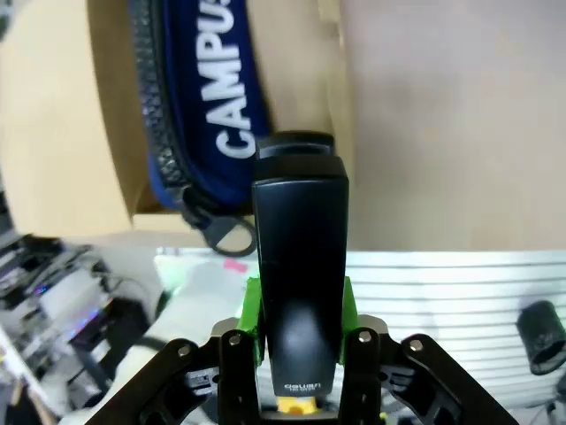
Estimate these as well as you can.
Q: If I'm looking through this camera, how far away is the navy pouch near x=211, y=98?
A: 22.4 cm
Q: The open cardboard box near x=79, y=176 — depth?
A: 25.0 cm
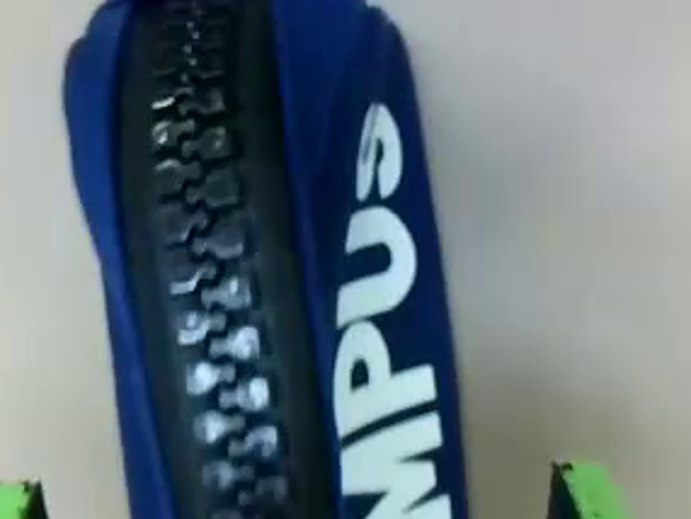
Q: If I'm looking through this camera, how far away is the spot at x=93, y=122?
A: 14.7 cm
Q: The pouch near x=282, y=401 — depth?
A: 13.3 cm
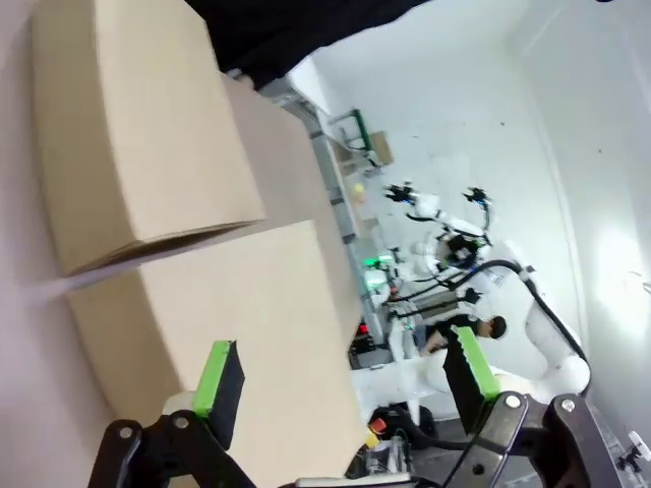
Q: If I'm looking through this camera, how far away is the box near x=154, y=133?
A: 22.6 cm
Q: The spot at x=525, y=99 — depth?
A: 272.9 cm
